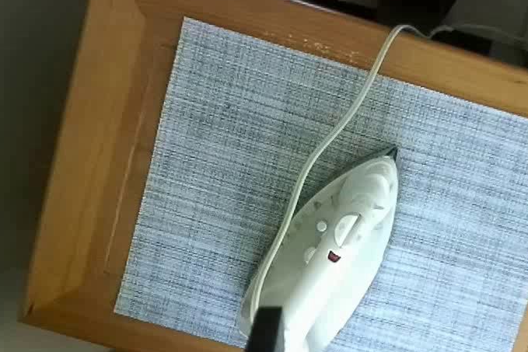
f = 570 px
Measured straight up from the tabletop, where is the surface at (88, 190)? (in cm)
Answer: 0.0cm.
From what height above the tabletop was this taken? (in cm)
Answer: 63.5cm.
